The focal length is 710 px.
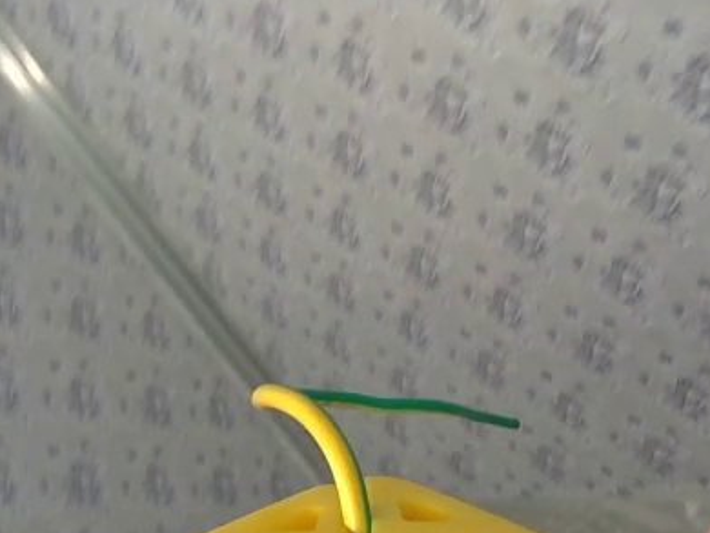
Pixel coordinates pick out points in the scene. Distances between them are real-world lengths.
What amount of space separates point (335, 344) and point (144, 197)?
28.3 cm

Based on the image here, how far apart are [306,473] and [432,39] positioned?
61.4cm

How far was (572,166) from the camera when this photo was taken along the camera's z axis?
549 millimetres

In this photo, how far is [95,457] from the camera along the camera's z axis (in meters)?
0.752

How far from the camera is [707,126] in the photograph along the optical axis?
482mm

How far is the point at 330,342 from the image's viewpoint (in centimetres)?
82.0

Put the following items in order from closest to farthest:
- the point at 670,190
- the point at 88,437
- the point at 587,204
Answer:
the point at 670,190 → the point at 587,204 → the point at 88,437

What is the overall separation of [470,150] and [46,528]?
546 mm

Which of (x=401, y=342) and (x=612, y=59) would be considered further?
(x=401, y=342)

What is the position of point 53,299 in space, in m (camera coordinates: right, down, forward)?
(-0.323, 0.035, 0.760)

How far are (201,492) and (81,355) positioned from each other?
0.213 meters

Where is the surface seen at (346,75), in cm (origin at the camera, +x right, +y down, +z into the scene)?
(-0.7, -16.3, 60.1)

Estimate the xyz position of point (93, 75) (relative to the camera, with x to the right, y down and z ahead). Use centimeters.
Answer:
(-28.1, -20.5, 75.4)

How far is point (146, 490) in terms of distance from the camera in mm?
784

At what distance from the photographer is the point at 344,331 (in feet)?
2.612

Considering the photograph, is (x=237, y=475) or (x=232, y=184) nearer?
(x=232, y=184)

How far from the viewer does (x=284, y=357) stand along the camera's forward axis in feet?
2.886

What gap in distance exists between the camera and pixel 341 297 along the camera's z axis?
2.517 ft

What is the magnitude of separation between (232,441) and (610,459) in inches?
17.21

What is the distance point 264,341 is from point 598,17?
1.822 ft

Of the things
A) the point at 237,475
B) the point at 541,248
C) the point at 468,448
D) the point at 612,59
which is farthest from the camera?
the point at 237,475

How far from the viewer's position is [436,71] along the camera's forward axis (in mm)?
559

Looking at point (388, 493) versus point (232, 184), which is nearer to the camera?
point (388, 493)
